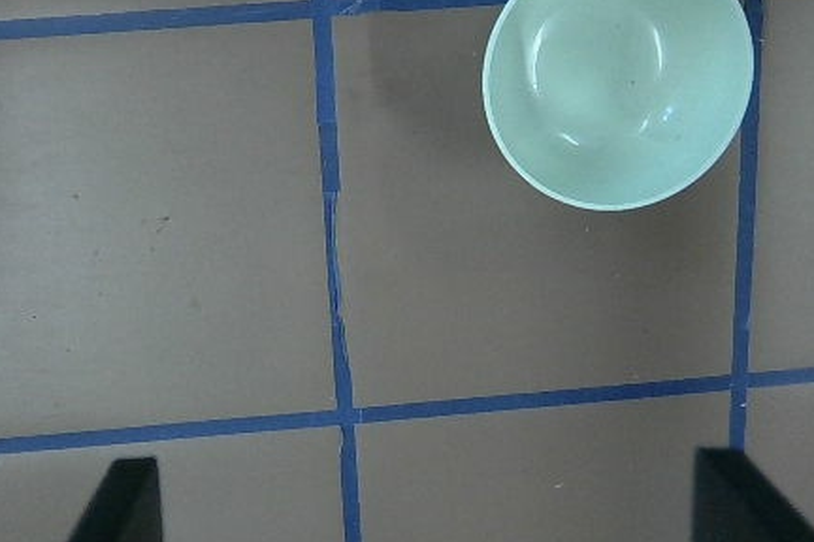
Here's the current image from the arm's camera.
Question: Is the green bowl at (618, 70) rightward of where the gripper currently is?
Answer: yep

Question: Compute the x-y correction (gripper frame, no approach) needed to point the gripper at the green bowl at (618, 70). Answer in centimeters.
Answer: right: 13.2 centimeters, up: 6.9 centimeters

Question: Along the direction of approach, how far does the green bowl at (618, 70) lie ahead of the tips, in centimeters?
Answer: 33.3 centimeters

